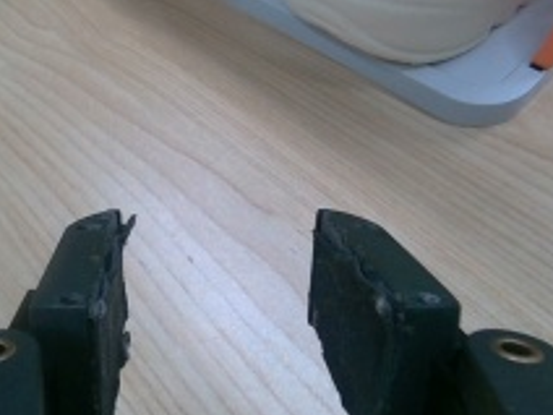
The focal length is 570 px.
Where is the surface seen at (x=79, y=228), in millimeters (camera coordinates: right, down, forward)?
(-34, 4, 93)

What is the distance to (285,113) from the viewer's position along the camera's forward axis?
0.24 metres

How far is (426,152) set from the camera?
0.751 ft

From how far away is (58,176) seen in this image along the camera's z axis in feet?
0.74

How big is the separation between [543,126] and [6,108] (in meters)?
0.22

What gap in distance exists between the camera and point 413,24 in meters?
0.21

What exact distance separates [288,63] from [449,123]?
2.81 inches

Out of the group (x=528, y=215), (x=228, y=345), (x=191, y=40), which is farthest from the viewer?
(x=191, y=40)

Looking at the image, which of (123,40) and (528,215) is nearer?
(528,215)

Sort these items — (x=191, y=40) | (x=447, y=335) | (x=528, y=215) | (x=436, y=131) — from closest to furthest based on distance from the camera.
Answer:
(x=447, y=335) → (x=528, y=215) → (x=436, y=131) → (x=191, y=40)

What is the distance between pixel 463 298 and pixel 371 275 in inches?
4.88

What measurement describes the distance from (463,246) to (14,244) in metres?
0.16

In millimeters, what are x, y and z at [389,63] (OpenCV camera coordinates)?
(43, -56, 236)

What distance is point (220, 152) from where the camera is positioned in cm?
23.0

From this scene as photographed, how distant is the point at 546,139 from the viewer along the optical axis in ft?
0.76

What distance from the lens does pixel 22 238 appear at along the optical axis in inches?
8.19

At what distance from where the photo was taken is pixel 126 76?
25.4cm

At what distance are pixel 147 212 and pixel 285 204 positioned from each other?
53 mm

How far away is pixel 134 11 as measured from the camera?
278mm

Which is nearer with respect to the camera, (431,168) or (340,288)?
(340,288)

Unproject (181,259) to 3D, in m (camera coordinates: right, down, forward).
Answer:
(-0.035, 0.019, 0.204)

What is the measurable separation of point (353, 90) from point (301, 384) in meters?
0.13

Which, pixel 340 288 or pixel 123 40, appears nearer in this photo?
pixel 340 288
